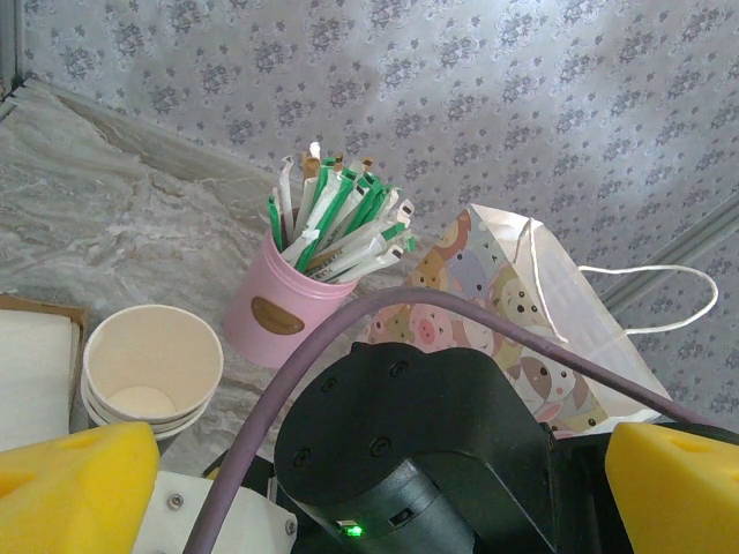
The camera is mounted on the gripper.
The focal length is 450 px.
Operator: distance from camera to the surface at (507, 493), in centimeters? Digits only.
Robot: 11.2
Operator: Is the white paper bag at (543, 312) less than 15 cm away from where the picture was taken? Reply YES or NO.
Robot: NO
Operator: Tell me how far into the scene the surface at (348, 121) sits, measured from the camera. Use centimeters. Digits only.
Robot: 71.6
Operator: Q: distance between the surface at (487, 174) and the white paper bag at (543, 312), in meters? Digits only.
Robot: 0.507
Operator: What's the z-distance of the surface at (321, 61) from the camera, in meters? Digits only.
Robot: 0.647
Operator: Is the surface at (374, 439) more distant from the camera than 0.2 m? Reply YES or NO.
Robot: NO
